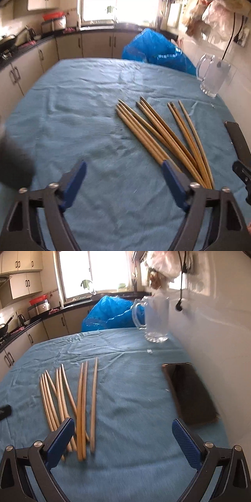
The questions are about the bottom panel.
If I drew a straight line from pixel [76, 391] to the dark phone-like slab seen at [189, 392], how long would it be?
22.6 cm
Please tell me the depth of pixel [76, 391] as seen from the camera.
23.5 cm
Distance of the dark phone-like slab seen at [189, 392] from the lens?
20.2 cm
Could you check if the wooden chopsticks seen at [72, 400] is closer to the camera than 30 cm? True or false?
true
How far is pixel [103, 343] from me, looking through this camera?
39.0 cm
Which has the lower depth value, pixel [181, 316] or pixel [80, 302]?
pixel [181, 316]
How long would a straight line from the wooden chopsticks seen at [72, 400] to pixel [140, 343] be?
26.1 cm
